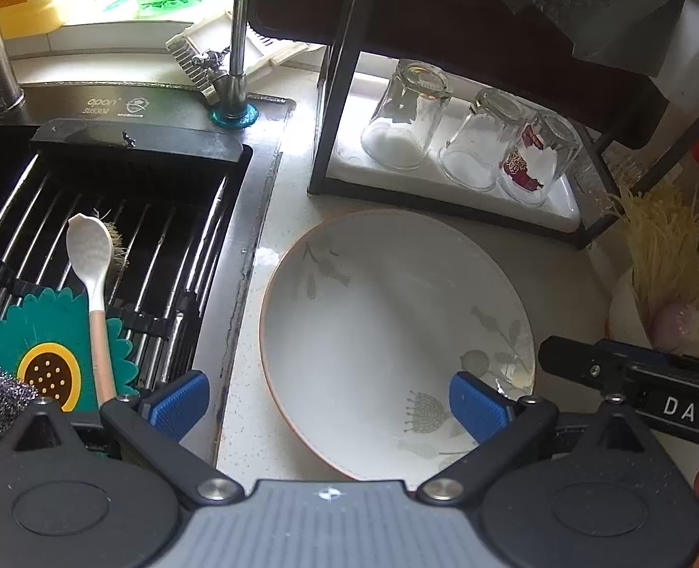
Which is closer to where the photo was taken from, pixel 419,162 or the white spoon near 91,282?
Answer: white spoon near 91,282
